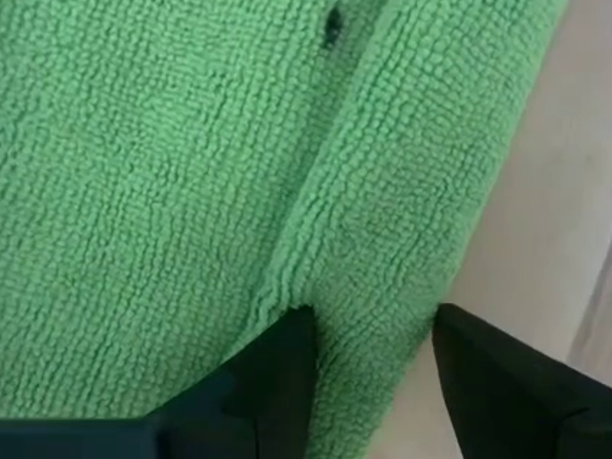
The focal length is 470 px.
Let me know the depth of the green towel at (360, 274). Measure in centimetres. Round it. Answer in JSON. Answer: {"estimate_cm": 10}
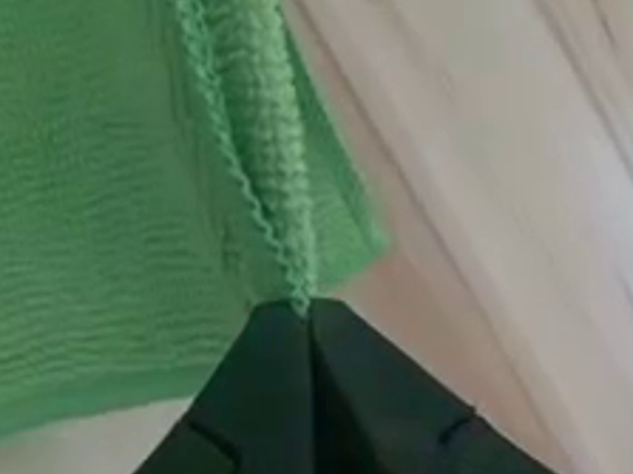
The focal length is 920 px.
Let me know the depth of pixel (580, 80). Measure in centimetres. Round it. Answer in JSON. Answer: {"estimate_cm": 28}
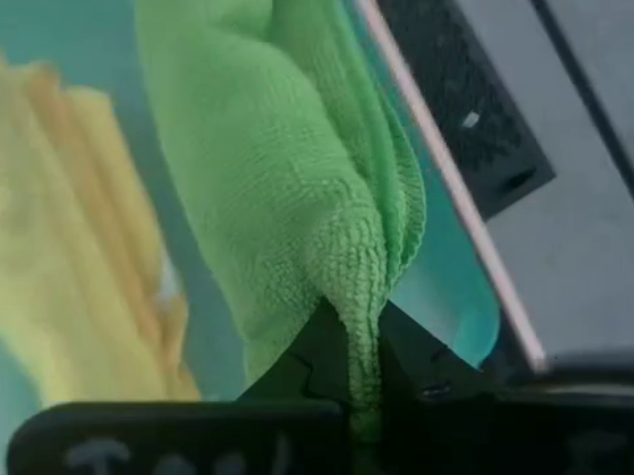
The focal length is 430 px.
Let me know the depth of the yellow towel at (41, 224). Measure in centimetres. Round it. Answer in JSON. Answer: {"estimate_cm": 17}
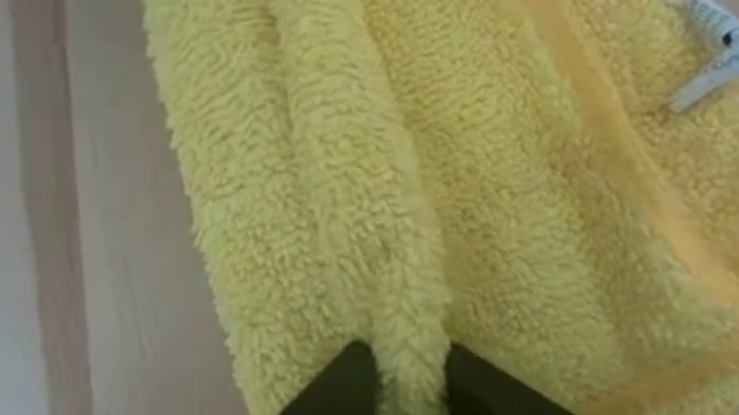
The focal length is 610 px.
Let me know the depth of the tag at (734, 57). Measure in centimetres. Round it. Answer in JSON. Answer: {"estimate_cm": 12}
